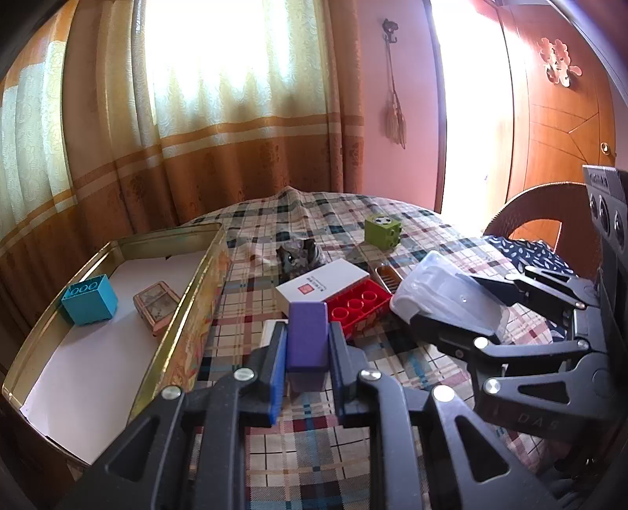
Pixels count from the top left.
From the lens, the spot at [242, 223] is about 40.1cm away.
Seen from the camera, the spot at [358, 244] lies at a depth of 31.1cm.
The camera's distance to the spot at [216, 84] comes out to 49.3cm.
